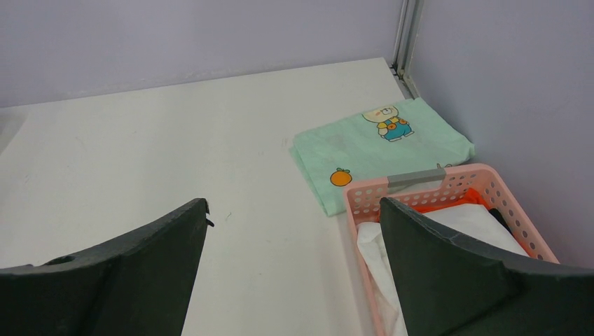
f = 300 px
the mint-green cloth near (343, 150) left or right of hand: Right
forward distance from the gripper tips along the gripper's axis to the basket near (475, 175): 17cm
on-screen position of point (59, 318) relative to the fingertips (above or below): Below
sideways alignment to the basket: Right 25cm
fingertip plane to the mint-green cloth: 29cm
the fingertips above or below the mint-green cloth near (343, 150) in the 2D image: Below
